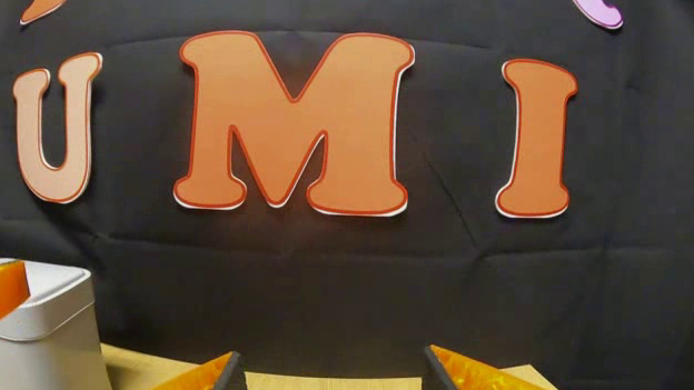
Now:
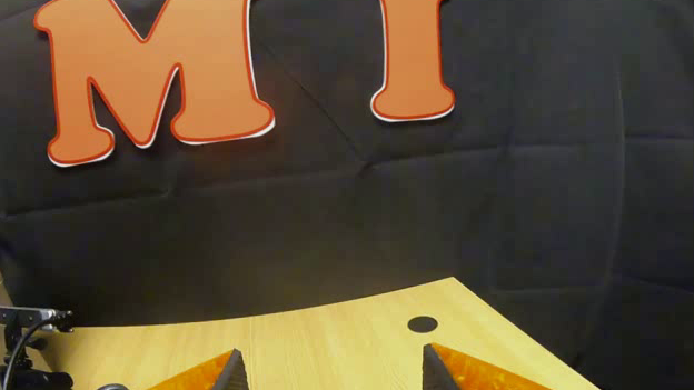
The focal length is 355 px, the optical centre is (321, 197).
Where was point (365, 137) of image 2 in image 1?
[484, 229]
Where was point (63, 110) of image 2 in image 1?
[199, 152]
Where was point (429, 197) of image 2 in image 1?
[529, 290]
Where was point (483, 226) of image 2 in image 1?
[568, 321]
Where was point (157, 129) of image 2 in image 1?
[292, 191]
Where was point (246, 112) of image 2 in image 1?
[382, 191]
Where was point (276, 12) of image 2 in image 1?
[420, 93]
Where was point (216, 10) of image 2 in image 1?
[367, 83]
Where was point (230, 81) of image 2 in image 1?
[372, 158]
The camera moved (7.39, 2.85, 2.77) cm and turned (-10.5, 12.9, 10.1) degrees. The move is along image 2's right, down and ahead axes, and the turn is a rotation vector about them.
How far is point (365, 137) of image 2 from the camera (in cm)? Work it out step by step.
Same point in image 1: (484, 229)
Lens distortion: too large to triangulate
Depth ≈ 60.6 cm
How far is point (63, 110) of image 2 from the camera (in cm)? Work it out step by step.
Same point in image 1: (199, 152)
Lens distortion: too large to triangulate
Depth ≈ 44.9 cm
